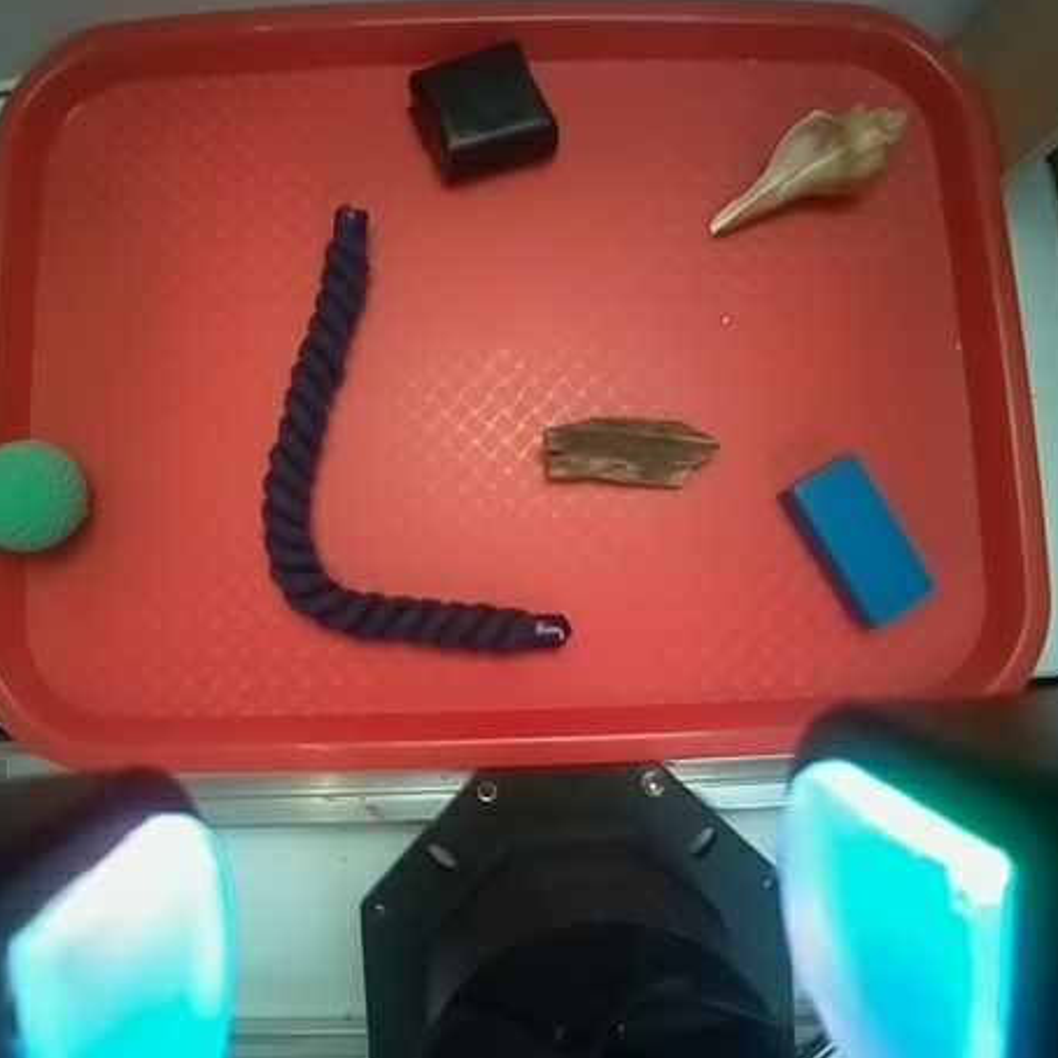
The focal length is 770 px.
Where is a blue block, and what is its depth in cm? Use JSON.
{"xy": [856, 539], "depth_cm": 27.1}
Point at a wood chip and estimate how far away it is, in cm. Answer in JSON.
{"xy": [628, 455], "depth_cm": 27.0}
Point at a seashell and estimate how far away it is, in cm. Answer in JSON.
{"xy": [809, 168], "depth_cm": 28.1}
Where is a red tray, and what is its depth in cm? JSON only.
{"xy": [509, 728], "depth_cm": 26.7}
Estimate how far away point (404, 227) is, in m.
0.288
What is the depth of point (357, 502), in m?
0.279
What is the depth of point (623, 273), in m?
0.287
